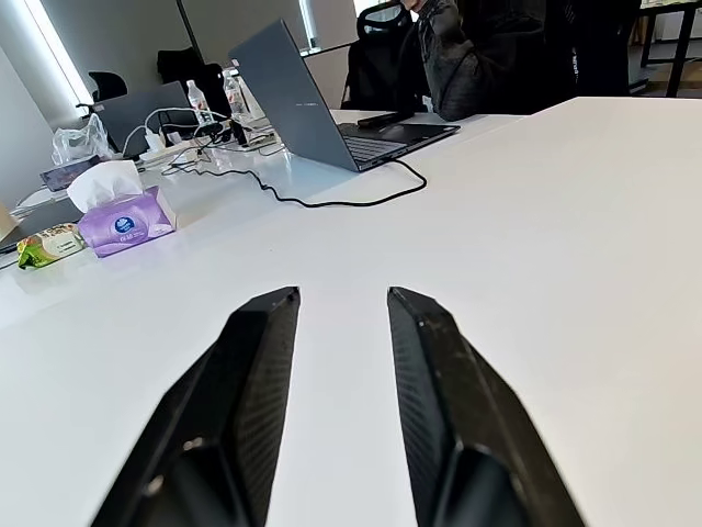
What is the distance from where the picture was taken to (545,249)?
29.6 cm

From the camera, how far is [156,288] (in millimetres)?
418

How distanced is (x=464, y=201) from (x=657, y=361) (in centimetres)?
27.4

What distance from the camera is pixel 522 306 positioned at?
0.809 ft

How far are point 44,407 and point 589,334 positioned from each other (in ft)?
1.41

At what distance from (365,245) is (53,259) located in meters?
0.59

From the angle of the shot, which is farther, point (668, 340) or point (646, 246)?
point (646, 246)

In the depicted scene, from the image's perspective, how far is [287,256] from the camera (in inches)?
15.90

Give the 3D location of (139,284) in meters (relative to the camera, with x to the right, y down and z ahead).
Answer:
(-0.282, 0.004, 0.436)

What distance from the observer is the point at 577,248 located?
0.29 meters

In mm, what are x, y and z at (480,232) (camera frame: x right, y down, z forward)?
(132, -52, 347)

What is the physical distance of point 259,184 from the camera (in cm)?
70.6

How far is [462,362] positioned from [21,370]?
461 millimetres

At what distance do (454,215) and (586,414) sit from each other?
0.26 meters

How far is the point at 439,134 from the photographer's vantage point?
26.75 inches

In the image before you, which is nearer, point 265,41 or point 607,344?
point 607,344

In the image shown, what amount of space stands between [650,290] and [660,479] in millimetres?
139

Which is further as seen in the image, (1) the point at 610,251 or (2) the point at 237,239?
(2) the point at 237,239

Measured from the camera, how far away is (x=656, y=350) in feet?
0.64

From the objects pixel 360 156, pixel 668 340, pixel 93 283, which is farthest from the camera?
pixel 360 156

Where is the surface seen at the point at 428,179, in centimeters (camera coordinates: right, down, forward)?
(11.1, -15.6, 50.5)

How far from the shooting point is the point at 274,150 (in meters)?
0.97

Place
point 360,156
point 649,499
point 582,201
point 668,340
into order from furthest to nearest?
point 360,156
point 582,201
point 668,340
point 649,499
